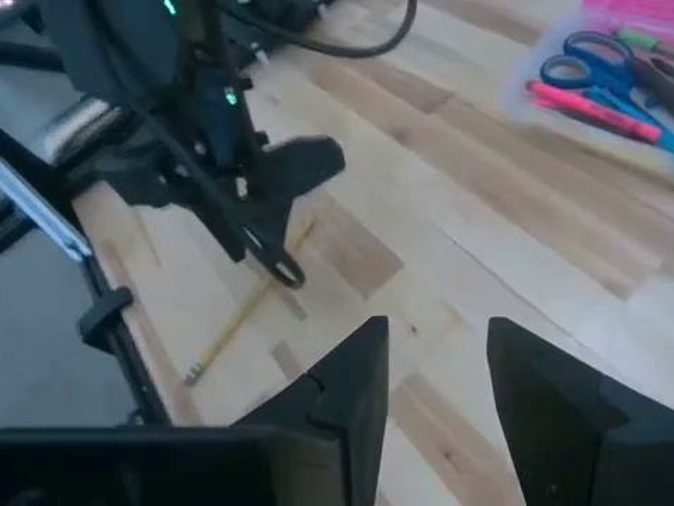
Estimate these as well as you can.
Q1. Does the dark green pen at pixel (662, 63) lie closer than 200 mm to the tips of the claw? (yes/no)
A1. no

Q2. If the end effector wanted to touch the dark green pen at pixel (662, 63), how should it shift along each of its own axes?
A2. right by 226 mm; up by 75 mm; forward by 344 mm

